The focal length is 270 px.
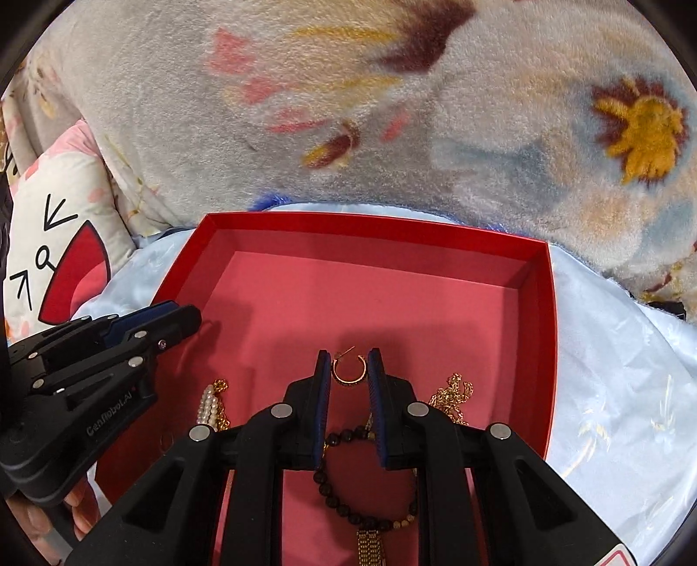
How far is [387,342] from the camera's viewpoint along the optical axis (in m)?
0.159

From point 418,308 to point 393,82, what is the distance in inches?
5.23

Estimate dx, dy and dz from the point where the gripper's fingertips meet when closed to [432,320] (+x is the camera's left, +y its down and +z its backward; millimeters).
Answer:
(-49, -20, -30)

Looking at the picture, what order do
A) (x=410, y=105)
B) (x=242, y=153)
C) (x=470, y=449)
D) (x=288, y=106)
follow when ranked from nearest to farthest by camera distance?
(x=470, y=449) < (x=410, y=105) < (x=288, y=106) < (x=242, y=153)

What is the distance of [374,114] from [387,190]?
0.198ft

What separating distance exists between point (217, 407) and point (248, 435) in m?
0.108

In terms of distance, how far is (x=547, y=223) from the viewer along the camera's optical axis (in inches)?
5.36

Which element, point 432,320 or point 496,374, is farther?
point 432,320

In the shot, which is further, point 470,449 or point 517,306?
point 517,306

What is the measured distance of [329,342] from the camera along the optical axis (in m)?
0.167

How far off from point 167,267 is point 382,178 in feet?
0.840

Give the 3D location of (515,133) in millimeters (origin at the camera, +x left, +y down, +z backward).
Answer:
(-87, -83, -104)

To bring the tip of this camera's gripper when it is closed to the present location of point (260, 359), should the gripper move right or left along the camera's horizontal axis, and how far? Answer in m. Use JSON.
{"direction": "left", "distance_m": 0.061}

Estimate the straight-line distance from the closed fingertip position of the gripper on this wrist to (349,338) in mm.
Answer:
37

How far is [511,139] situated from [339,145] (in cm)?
10.6

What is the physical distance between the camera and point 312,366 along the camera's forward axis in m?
0.161

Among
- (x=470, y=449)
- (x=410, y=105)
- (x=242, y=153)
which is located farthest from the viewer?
(x=242, y=153)

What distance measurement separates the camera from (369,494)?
11.6 cm

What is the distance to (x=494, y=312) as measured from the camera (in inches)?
5.98

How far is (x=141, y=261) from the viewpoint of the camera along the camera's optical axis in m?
0.284

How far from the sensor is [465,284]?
16.6 cm

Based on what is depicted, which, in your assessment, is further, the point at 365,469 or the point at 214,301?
the point at 214,301

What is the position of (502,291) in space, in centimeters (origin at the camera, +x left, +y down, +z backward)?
(-9.9, 0.0, -15.6)

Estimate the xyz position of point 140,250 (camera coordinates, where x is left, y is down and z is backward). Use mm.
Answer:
(318, -63, -315)

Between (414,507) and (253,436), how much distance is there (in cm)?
10.4

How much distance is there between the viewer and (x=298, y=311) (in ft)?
0.600

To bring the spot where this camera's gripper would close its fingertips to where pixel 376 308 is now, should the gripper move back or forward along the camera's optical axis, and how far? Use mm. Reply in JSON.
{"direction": "forward", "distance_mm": 43}
